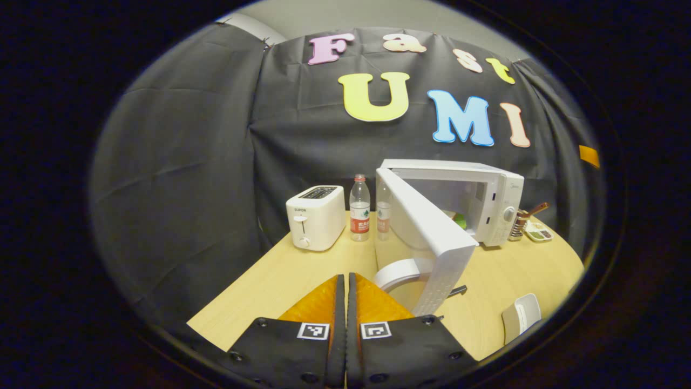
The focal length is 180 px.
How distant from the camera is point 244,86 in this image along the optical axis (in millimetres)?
624

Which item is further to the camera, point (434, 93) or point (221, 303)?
point (434, 93)

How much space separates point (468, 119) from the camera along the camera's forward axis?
61.5 centimetres

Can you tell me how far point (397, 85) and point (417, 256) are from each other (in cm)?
85.4

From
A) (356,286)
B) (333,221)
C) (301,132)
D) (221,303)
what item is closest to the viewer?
(356,286)

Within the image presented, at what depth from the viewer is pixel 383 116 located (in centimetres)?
68.8

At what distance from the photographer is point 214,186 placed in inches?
23.20

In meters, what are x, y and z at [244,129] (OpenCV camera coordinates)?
(-0.526, -0.407, 0.717)

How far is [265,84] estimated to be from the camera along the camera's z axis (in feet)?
2.268

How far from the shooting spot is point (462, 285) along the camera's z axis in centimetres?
29.3

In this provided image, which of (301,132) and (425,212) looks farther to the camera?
(301,132)

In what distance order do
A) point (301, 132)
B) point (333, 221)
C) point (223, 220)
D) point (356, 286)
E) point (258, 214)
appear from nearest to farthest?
point (356, 286), point (333, 221), point (223, 220), point (301, 132), point (258, 214)

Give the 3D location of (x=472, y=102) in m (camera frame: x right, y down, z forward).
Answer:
(0.650, -0.564, 0.574)

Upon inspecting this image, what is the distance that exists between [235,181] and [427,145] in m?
0.932

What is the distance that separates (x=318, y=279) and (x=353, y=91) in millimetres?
866

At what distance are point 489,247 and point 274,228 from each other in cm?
106.3

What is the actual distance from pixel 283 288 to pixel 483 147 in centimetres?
106.4

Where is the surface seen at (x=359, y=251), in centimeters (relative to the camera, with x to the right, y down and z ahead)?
(4.0, 18.4, 50.5)

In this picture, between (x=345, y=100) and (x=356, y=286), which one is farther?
(x=345, y=100)

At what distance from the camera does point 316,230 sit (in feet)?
1.570

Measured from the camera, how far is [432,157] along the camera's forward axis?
28.57 inches

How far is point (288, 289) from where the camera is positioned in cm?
34.1

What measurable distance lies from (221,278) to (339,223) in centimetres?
66.2
